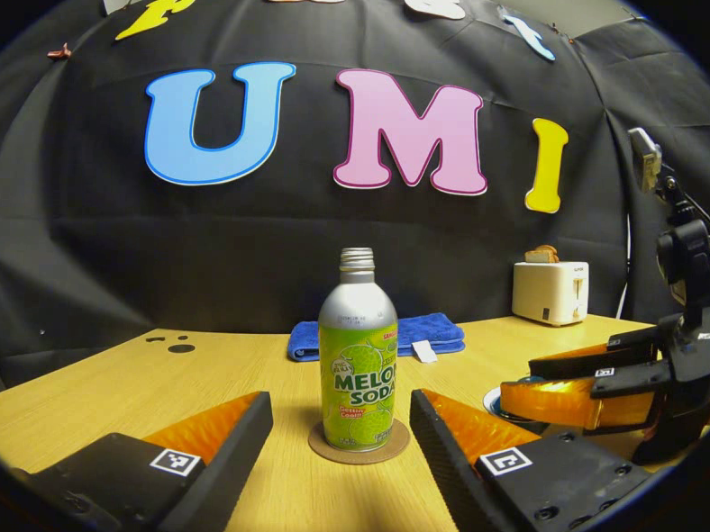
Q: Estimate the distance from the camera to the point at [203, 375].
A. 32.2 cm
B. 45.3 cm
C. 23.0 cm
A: A
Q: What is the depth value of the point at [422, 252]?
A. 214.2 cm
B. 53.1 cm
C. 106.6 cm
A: B
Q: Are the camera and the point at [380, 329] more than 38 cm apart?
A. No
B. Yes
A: A
